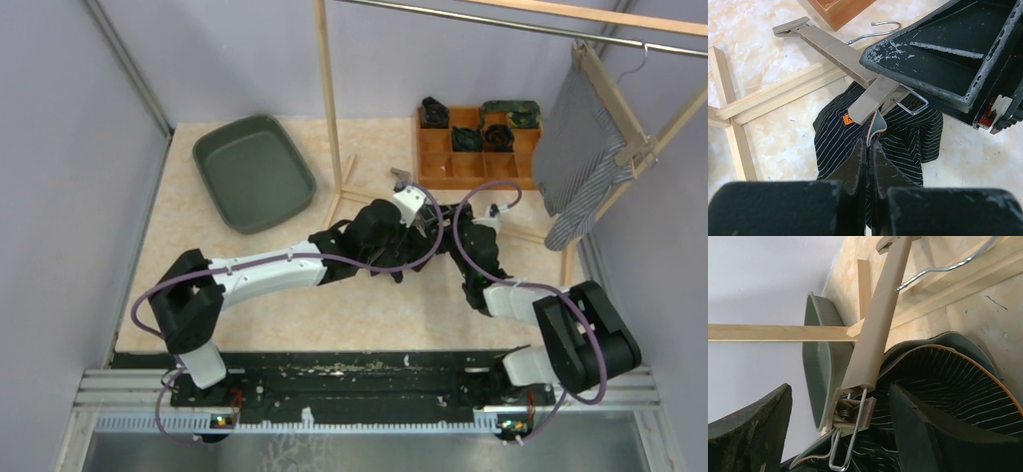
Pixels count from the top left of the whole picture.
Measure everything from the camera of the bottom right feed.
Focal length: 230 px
What's the range from the camera to the underwear @ [952, 387]?
=> About 18.1 cm from the camera.
camera to the clip @ [852, 414] distance pls
=> About 14.7 cm from the camera.
Guess how far pixel [788, 382] is from the lens.
=> It's roughly 87.4 cm from the lens.
